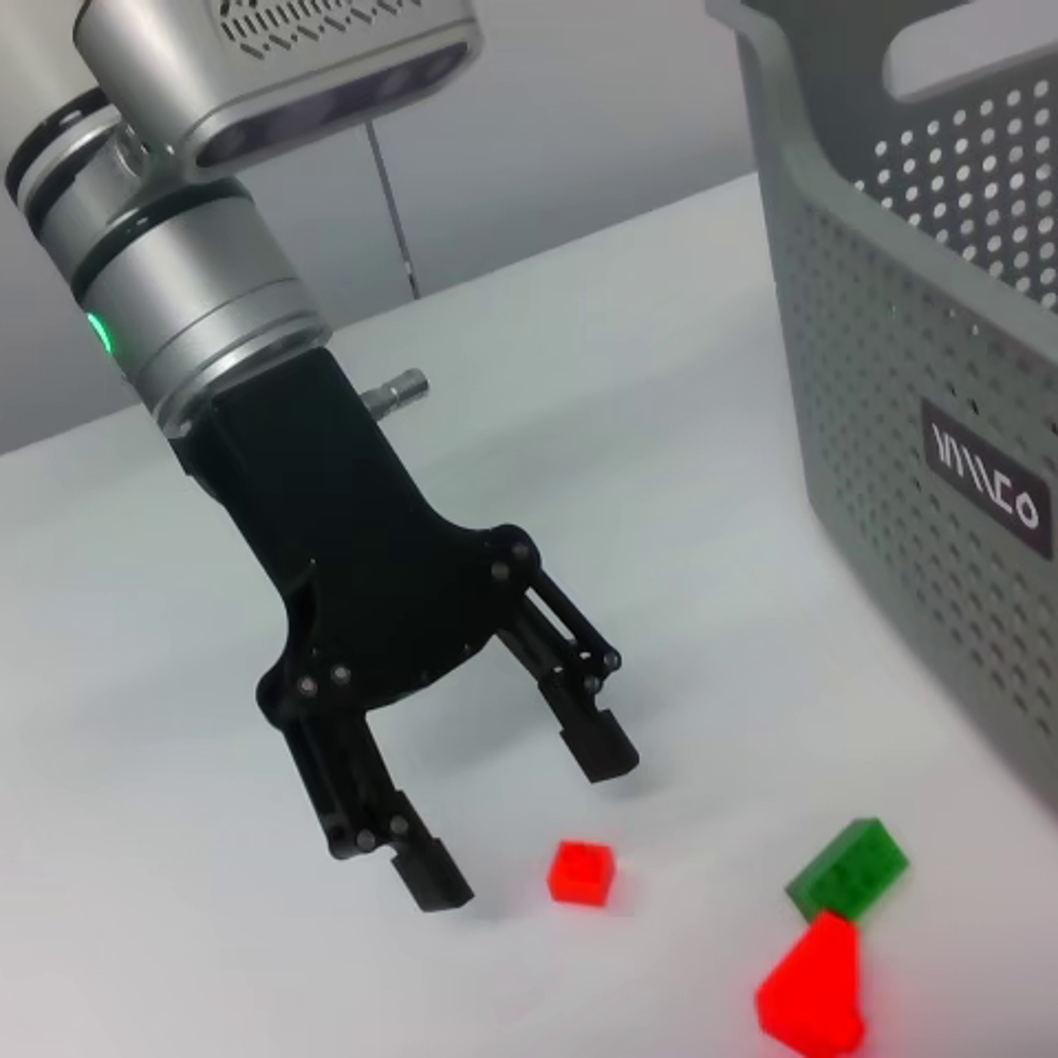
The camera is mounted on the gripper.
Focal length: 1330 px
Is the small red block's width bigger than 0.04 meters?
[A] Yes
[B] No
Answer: B
